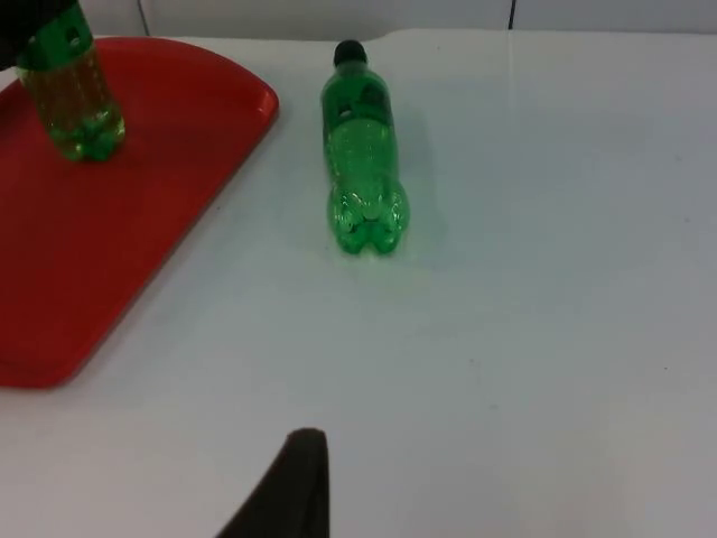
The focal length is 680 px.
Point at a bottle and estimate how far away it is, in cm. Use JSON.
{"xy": [370, 213], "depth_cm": 47.8}
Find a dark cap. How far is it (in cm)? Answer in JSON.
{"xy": [350, 50], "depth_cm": 62.1}
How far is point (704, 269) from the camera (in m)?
0.490
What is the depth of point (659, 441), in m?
0.406
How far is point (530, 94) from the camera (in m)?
0.635
